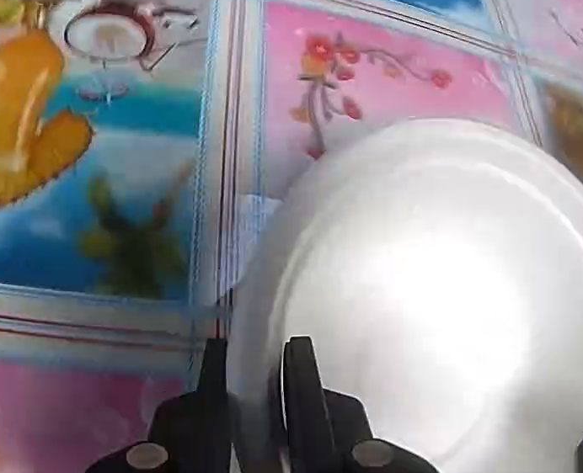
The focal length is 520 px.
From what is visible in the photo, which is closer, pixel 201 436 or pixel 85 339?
pixel 201 436

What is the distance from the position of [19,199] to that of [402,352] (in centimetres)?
12.8

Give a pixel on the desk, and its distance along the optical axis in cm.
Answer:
(59,90), 16.1 cm

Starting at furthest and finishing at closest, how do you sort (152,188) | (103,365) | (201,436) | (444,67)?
(444,67) → (152,188) → (103,365) → (201,436)

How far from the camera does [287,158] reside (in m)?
0.18

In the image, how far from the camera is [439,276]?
0.517ft

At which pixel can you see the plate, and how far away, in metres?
(463, 309), 0.161 metres

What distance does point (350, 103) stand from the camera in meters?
0.20

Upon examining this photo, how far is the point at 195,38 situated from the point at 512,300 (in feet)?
0.49

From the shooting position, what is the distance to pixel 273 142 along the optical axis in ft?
0.59

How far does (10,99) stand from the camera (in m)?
0.15

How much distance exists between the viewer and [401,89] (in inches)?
8.17

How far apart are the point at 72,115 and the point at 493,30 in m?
0.21

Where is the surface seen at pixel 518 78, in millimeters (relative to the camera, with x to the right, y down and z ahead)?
(117, -79, 239)

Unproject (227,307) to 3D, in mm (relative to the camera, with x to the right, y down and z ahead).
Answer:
(-19, 21, 154)

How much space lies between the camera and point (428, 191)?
0.14 meters

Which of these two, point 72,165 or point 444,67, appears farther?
point 444,67

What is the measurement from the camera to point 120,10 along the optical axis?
179 millimetres

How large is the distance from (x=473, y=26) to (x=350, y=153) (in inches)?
6.55
